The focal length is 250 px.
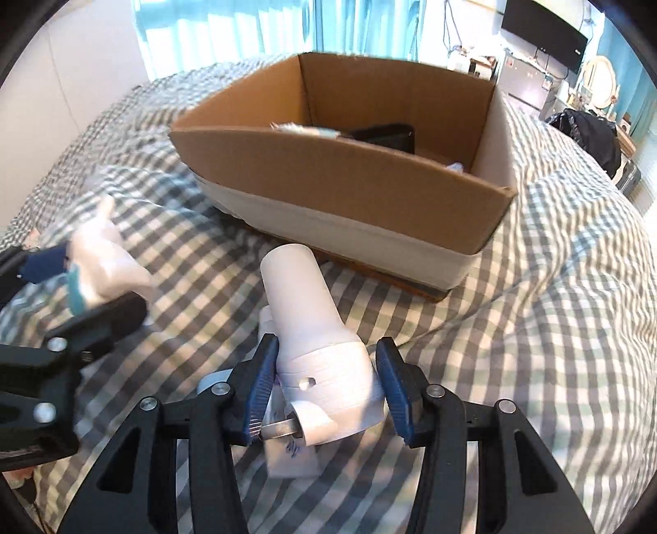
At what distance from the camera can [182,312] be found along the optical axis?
0.511 ft

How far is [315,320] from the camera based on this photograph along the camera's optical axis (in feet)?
0.369

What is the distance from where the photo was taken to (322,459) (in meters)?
0.111

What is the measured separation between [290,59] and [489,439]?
1.088ft

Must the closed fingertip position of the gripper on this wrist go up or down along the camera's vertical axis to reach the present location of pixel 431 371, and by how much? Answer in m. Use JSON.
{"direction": "down", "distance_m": 0.020}

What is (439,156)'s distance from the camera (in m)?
0.240

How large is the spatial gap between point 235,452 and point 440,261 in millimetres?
160

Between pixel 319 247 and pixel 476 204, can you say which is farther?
pixel 319 247

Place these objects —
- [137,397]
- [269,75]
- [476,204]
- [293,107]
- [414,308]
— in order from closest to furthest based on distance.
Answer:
[476,204] → [137,397] → [414,308] → [269,75] → [293,107]

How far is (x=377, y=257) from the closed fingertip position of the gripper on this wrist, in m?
0.060

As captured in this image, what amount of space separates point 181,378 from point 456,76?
1.090 feet

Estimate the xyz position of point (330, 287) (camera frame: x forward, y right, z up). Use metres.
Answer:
(0.180, 0.002, -0.008)

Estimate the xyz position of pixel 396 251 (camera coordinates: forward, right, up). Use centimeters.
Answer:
(13.7, 3.8, 1.3)

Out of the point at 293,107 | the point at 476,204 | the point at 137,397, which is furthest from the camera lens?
the point at 293,107

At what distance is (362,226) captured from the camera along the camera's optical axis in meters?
0.132

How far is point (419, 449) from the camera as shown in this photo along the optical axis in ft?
0.323

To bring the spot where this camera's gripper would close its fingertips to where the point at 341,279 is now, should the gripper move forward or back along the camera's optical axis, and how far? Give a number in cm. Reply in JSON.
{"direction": "forward", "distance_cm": 5.3}

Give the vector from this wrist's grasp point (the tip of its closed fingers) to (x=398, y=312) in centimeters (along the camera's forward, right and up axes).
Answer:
(3.9, 4.7, 1.1)

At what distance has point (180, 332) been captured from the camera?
0.151 meters

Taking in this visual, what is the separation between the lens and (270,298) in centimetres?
13.1

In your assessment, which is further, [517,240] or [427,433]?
[517,240]

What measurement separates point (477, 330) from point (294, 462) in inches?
5.27

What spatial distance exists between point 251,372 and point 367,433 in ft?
0.279

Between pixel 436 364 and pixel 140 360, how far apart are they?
0.599 feet

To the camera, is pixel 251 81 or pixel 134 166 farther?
pixel 134 166

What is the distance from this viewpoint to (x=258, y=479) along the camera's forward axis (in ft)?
0.352

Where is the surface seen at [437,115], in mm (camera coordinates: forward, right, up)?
(204, 112, 164)
